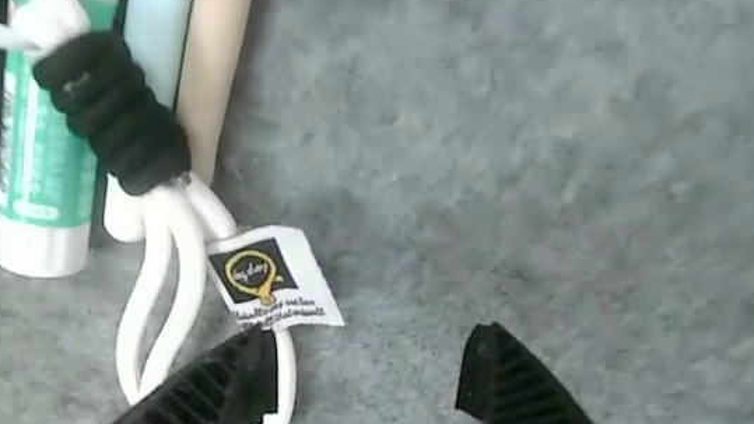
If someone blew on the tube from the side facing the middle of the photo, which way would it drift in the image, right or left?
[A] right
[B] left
B
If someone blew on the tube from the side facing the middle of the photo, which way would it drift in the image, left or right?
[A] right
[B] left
B
